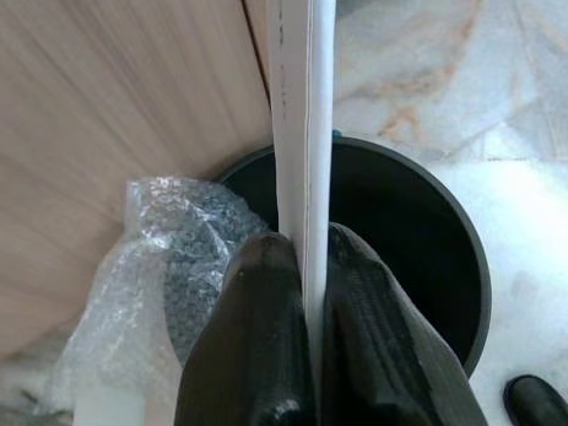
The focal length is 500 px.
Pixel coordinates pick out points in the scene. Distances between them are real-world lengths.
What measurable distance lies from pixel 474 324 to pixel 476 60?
1.770 ft

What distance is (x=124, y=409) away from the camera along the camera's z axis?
691 mm

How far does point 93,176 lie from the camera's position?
1.410 feet

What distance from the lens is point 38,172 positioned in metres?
0.386

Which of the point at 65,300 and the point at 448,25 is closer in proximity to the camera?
the point at 65,300

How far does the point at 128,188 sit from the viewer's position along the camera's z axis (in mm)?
450

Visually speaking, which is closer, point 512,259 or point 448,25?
point 512,259

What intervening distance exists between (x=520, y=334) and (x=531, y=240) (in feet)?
0.433

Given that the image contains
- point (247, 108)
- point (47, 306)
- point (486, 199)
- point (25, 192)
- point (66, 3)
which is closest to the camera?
point (66, 3)

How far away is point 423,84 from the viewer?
2.627ft

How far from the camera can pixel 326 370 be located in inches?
2.76

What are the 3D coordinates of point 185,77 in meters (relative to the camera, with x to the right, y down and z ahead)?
(-0.080, -0.109, 0.396)

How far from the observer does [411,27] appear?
2.751ft

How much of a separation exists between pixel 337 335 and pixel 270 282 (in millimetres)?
11

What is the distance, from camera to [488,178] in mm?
736

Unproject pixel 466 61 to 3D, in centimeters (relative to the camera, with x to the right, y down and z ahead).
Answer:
(29.1, -24.2, 80.8)

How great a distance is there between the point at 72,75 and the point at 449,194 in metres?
0.327

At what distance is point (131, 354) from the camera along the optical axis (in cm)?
43.8

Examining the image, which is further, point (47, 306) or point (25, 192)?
point (47, 306)

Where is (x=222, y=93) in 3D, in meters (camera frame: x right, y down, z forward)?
(-0.055, -0.106, 0.438)

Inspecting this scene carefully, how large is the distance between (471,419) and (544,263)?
0.705m

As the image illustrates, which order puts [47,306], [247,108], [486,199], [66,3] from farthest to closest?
1. [486,199]
2. [47,306]
3. [247,108]
4. [66,3]

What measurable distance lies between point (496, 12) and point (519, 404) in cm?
61.0
